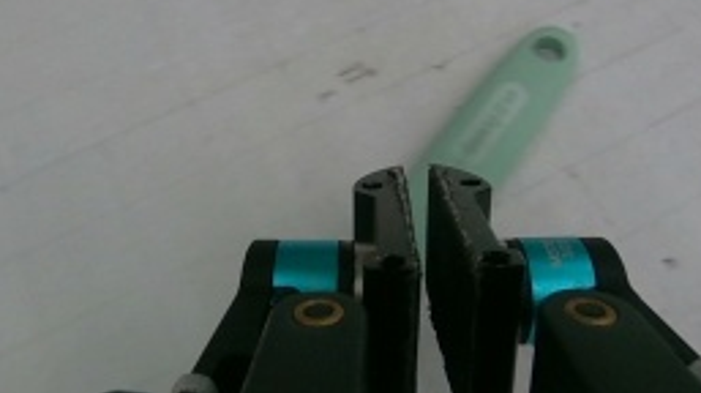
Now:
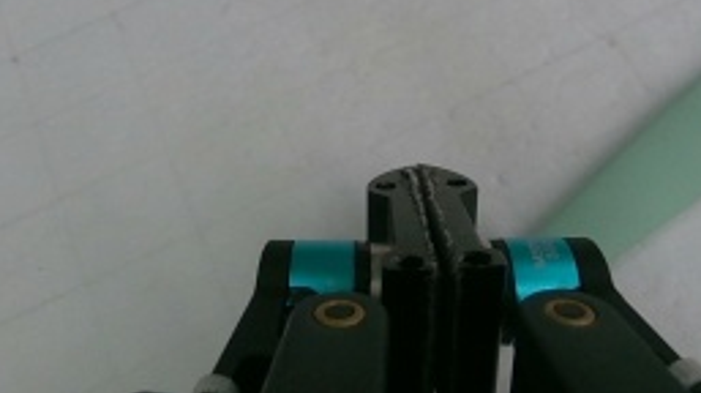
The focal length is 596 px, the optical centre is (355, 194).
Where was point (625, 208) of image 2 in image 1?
hidden
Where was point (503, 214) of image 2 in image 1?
hidden
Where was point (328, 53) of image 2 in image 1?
[308, 184]
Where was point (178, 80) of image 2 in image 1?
[163, 210]
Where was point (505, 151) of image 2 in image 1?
hidden
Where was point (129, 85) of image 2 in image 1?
[116, 216]
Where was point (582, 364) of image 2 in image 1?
on the gripper
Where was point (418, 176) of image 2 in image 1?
on the gripper
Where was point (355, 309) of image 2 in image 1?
on the gripper
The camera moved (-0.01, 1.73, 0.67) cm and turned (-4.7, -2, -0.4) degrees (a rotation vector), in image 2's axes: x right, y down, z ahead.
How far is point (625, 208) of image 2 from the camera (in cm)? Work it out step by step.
Match in image 1: hidden, so can't triangulate
Depth: about 11.2 cm
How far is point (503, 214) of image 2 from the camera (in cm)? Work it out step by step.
Match in image 1: hidden, so can't triangulate
Depth: about 11.4 cm
